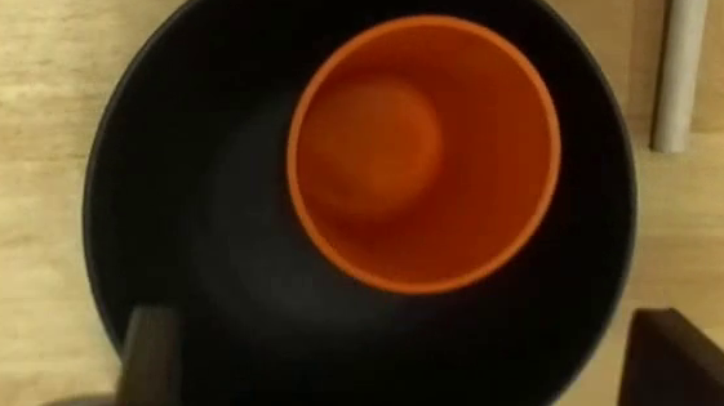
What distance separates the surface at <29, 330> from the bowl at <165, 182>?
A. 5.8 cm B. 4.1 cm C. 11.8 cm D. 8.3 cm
D
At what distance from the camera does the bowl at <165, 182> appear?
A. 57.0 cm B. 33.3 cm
B
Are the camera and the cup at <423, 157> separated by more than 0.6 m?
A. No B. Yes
A
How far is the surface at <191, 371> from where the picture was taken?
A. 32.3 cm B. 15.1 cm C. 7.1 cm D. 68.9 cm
A
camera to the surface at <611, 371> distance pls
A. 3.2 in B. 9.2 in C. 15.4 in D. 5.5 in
C
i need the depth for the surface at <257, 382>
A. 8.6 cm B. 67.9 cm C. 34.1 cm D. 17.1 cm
C
